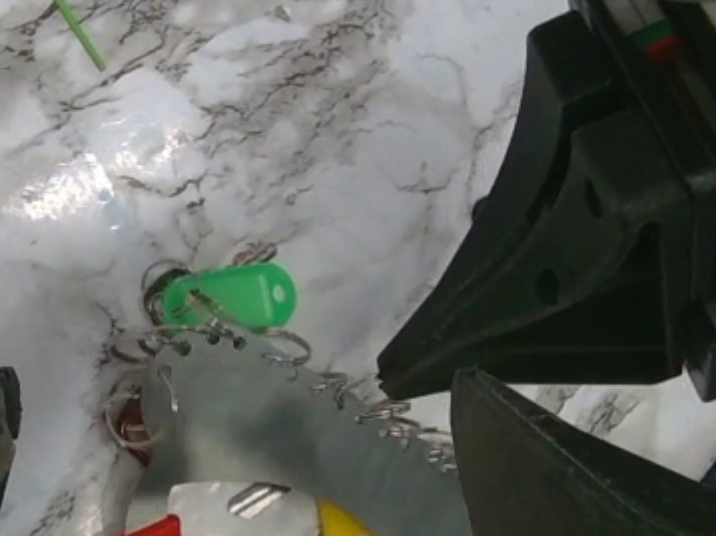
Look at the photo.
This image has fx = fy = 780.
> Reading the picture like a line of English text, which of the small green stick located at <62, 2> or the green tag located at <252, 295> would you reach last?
the green tag
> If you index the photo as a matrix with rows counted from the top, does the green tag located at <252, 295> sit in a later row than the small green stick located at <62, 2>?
yes
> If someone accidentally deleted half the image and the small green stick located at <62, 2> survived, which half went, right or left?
right
